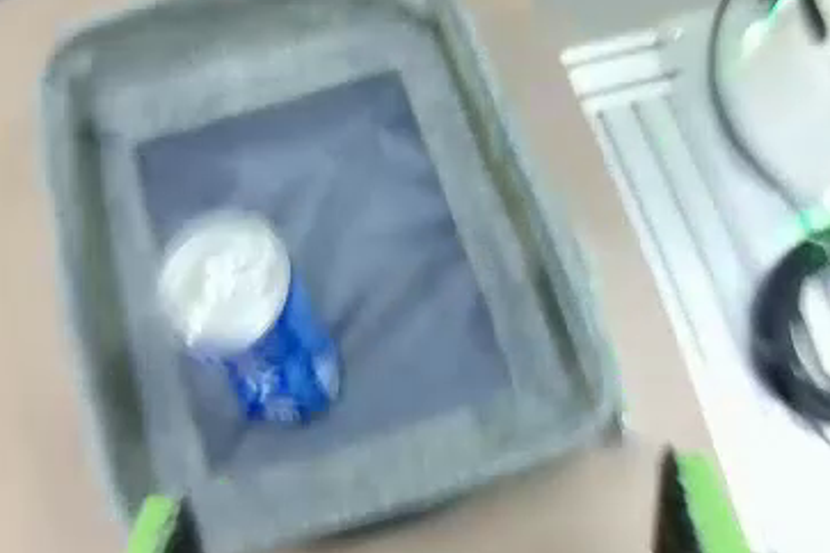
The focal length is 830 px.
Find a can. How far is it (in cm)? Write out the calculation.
Position in the image: (234, 300)
Edges: (188, 351), (304, 293)
Span in pixels = sqrt((304 - 188)^2 + (351 - 293)^2) = 130 px
Real span ≈ 5.0 cm
Distance = focal length * real span / span in pixels = 830 * 5.0 / 130 = 31.9 cm
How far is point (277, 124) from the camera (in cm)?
46.9
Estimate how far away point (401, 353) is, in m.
0.42
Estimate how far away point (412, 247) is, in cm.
44.1
